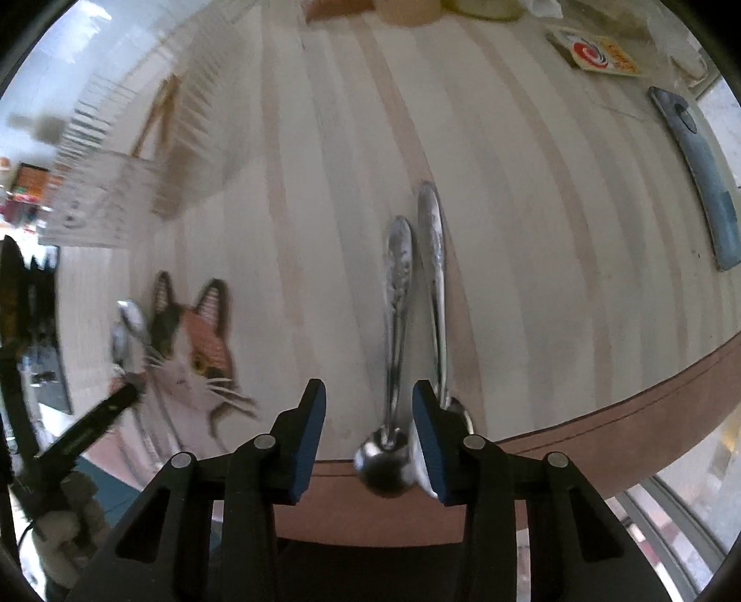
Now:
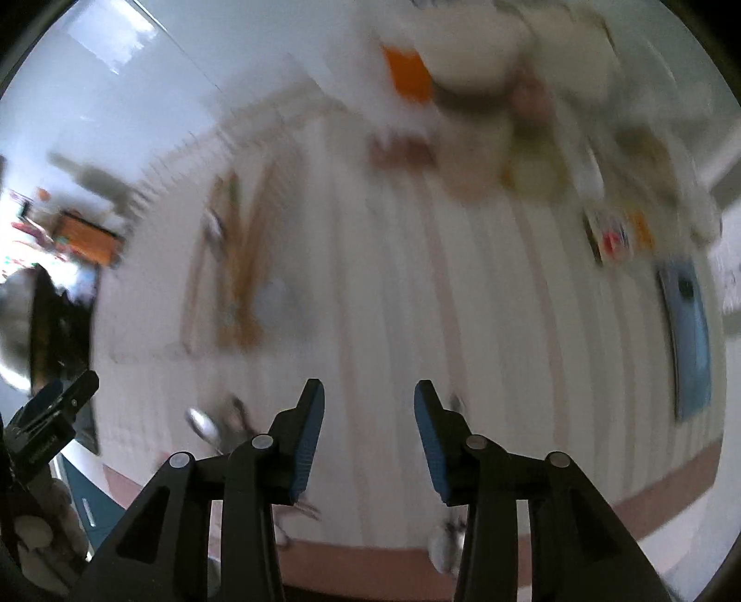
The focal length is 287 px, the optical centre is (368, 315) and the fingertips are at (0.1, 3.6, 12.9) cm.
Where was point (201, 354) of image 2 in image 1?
[132, 240]
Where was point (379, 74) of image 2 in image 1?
out of view
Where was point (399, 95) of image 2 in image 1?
out of view
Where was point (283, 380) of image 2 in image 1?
[208, 239]
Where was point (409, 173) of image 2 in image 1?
[344, 13]
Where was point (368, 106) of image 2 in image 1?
out of view
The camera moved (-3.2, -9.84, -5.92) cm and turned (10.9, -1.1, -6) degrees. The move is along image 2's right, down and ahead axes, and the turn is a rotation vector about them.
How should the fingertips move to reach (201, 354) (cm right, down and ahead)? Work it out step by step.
In image 1: (132, 240)
Lens distortion: too large to triangulate
Depth ≈ 27.7 cm
Right of the camera ≈ -18.6 cm
Down from the camera ≈ 4.4 cm
Offset = (right, down, depth) - fingertips = (-18.6, 4.4, 27.7) - (0.1, 3.6, 12.9) = (-18.7, 0.8, 14.8) cm
Between the fingers? no
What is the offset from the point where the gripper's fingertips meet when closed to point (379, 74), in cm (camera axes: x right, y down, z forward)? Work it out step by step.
In image 1: out of view, so can't triangulate
Depth ≈ 17.0 cm
Right of the camera ≈ 0.9 cm
Down from the camera ≈ -19.4 cm
Offset = (right, down, depth) - fingertips = (0.9, -19.4, 17.0) - (0.1, 3.6, 12.9) = (0.8, -23.0, 4.1) cm
Between the fingers? no
